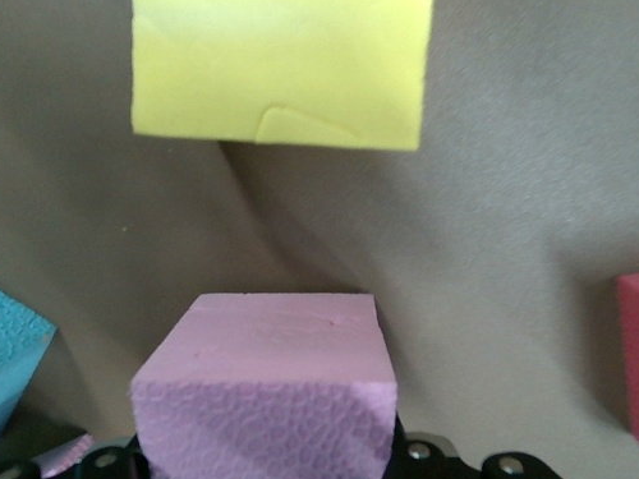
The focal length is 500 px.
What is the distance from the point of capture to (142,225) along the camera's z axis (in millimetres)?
172

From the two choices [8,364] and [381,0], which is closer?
[381,0]

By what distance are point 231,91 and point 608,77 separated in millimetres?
115

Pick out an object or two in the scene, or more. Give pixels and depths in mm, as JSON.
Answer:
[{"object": "lilac-pink block", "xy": [271, 414], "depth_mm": 111}]

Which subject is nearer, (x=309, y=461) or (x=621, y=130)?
(x=309, y=461)

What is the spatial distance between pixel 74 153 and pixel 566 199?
0.164 meters

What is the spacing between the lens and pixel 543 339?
6.61 inches

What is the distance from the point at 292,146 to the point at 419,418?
106 mm

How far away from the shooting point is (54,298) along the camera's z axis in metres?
0.182

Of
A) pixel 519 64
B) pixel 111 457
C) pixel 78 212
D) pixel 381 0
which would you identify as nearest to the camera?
pixel 381 0

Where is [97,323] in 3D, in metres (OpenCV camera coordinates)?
(-0.082, 0.031, 0.183)

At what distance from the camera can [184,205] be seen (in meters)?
0.169

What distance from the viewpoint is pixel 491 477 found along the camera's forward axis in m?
0.104

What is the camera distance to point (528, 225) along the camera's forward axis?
15.9cm

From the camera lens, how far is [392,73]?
9.9 cm

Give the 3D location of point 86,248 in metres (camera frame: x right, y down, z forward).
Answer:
(-0.084, 0.003, 0.176)

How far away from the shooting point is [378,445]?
11.3 cm

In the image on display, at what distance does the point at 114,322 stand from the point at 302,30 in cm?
13.3
